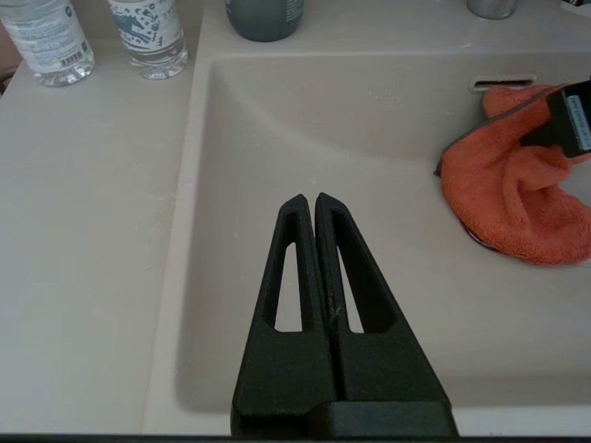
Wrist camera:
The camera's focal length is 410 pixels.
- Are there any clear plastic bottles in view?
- Yes, two clear bottles with printed labels stand at the top left.
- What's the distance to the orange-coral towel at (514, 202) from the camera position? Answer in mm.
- Approx. 391 mm
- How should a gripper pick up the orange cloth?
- Pinch a raised fold of the fabric and lift slowly so it doesn't snag on anything nearby.
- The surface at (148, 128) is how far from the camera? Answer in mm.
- Approx. 411 mm
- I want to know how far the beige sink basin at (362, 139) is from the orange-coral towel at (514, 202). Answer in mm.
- Approx. 162 mm
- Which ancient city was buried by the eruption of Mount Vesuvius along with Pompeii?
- Herculaneum was also buried by the eruption in 79 AD.
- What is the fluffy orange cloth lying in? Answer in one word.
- Sink
